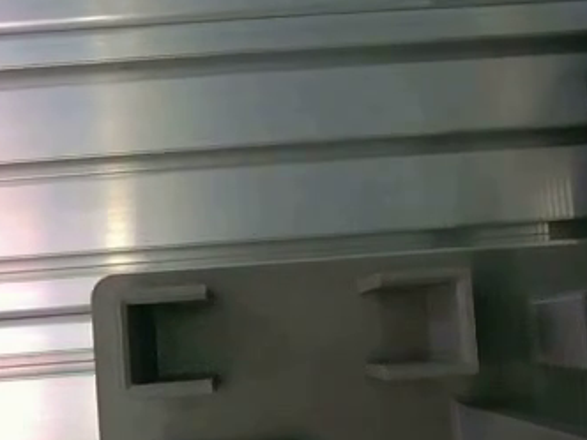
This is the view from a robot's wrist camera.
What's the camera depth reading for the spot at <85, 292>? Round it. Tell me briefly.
Looks like 11 inches.
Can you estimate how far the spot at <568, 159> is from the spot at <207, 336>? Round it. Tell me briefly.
Close to 7 inches.
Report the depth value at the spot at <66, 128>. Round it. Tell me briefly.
It's 11 inches away.
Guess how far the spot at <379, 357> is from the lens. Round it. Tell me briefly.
Maybe 11 inches.
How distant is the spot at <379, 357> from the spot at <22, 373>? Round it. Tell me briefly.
Somewhere around 6 inches.
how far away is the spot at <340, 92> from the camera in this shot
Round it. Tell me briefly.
Around 12 inches.
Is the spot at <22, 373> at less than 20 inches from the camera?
Yes
